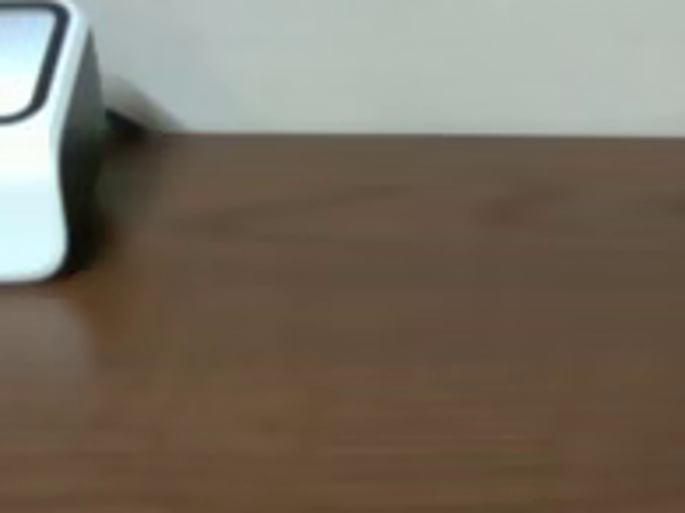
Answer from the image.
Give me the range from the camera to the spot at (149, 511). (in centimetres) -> 37.2
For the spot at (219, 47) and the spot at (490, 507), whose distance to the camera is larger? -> spot at (219, 47)
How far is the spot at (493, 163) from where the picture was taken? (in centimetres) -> 59.1
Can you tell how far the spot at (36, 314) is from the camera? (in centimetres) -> 48.4
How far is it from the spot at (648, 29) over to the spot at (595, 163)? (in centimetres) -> 7.6
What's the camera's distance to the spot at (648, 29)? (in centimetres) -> 58.5
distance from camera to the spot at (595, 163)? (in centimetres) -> 58.5
